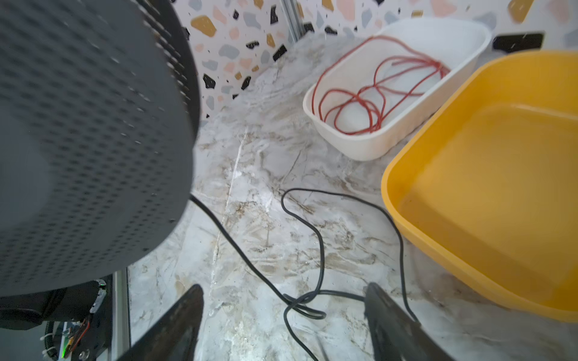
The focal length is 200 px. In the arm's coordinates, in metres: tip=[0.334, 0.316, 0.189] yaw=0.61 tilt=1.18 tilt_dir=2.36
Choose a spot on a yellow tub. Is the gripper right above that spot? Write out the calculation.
Yellow tub: at (480, 182)
Spot straight below the gripper: (344, 327)
Error right in the picture ≈ 0.178 m
Error up in the picture ≈ 0.121 m
Picture right, in the arm's axes = (cos(yaw), sin(yaw)) = (cos(0.61), sin(0.61)) = (0.820, 0.573)
Picture up, in the arm's axes = (-sin(yaw), cos(yaw)) = (-0.573, 0.820)
Move = error right × picture right + error up × picture up = 0.178 × (0.820, 0.573) + 0.121 × (-0.573, 0.820) = (0.077, 0.201) m
Goal = tip + move = (0.334, 0.316) + (0.077, 0.201) = (0.411, 0.517) m
Distance to move = √(0.077² + 0.201²) = 0.215 m
Lined up (within 0.02 m)? 0.215 ≥ 0.02, so no
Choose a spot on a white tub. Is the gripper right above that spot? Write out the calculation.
White tub: at (452, 40)
Spot straight below the gripper: (344, 327)
Error right in the picture ≈ 0.233 m
Error up in the picture ≈ 0.324 m
Picture right, in the arm's axes = (cos(yaw), sin(yaw)) = (cos(0.61), sin(0.61)) = (0.820, 0.573)
Picture up, in the arm's axes = (-sin(yaw), cos(yaw)) = (-0.573, 0.820)
Move = error right × picture right + error up × picture up = 0.233 × (0.820, 0.573) + 0.324 × (-0.573, 0.820) = (0.005, 0.399) m
Goal = tip + move = (0.334, 0.316) + (0.005, 0.399) = (0.339, 0.715) m
Distance to move = √(0.005² + 0.399²) = 0.399 m
Lined up (within 0.02 m)? 0.399 ≥ 0.02, so no
